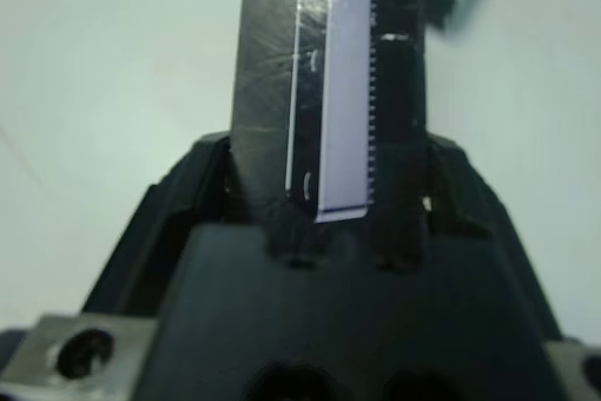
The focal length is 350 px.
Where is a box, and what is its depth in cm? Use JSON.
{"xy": [330, 107], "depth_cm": 10.0}
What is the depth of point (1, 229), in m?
0.11
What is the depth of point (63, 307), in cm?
10.3
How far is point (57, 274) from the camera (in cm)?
10.7
